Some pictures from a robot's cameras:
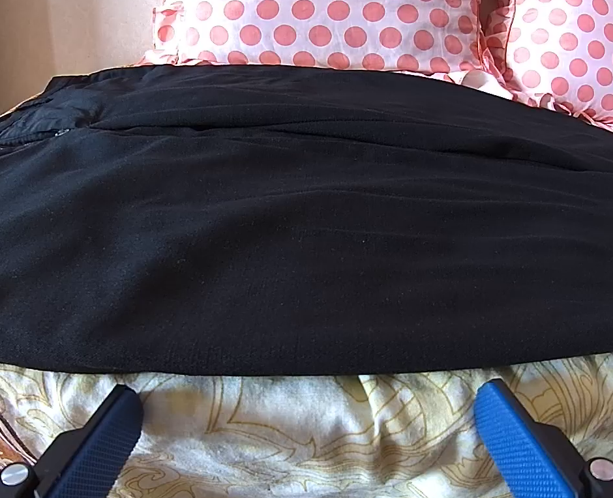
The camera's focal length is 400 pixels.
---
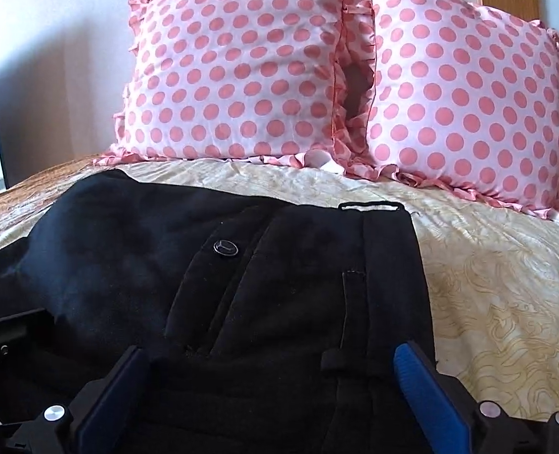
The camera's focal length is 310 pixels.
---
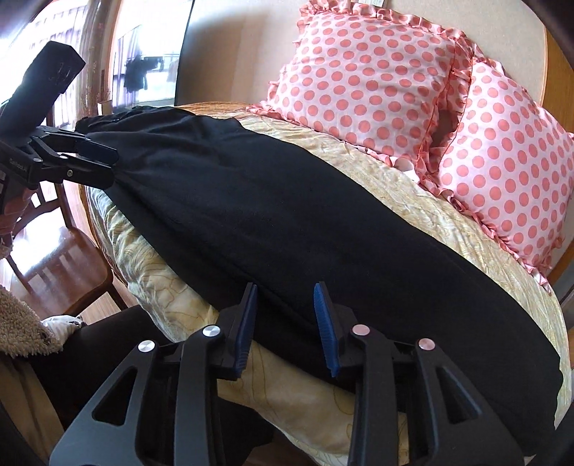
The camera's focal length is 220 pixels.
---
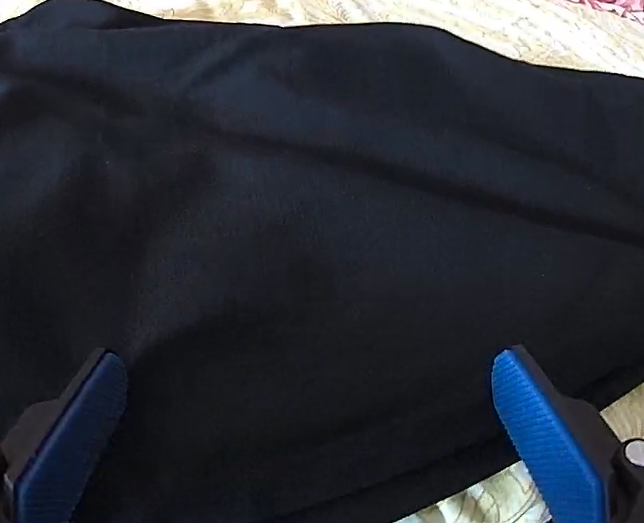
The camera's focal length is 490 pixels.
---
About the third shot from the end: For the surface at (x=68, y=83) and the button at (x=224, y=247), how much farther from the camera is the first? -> 49.1 cm
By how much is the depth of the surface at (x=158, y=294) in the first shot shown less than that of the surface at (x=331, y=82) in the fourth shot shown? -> 6.3 cm
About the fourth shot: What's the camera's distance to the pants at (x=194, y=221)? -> 14.4 cm
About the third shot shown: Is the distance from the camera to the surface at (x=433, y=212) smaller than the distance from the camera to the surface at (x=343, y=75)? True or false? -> true
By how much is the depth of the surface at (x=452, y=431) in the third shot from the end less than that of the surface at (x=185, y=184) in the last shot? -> 9.3 cm
